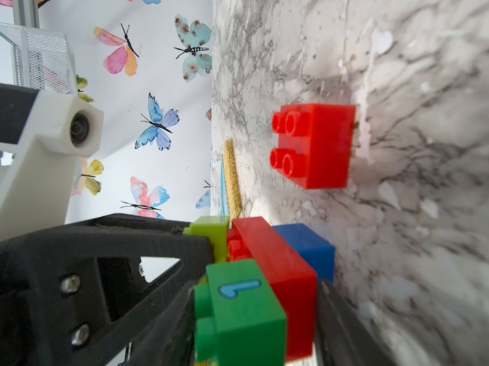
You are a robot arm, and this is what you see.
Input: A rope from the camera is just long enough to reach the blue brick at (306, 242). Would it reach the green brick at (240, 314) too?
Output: Yes.
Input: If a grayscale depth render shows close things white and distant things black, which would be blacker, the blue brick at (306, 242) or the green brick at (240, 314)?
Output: The blue brick.
